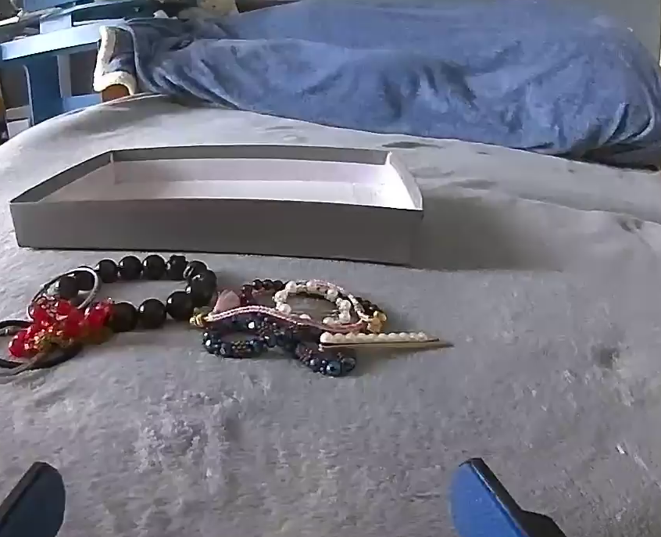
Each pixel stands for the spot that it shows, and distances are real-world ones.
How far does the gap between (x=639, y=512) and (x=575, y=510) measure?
30 mm

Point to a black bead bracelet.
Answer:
[158,284]

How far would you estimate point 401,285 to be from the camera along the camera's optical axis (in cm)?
28.3

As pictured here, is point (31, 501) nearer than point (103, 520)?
Yes

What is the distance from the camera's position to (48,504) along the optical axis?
0.274 ft

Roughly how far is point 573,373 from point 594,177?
64.9cm

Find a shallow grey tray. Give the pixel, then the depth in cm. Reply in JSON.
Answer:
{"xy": [212, 230], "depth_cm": 29.8}

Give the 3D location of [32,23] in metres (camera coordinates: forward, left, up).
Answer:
(1.330, 1.008, 0.936)

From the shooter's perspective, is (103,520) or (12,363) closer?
(103,520)

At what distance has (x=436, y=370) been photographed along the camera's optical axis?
0.208 m

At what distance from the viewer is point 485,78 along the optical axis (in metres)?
1.007

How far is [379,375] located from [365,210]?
0.121m

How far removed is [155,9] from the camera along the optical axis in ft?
4.260

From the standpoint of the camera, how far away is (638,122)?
83.0cm

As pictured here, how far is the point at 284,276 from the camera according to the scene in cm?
28.4

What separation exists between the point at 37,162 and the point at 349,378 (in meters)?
0.575

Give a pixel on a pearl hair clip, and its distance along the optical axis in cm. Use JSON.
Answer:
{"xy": [384, 341], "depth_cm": 21.7}

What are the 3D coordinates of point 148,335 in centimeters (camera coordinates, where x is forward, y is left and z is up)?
(21.5, 8.6, -3.1)

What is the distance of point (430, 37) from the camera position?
1.087m

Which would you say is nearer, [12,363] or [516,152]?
[12,363]
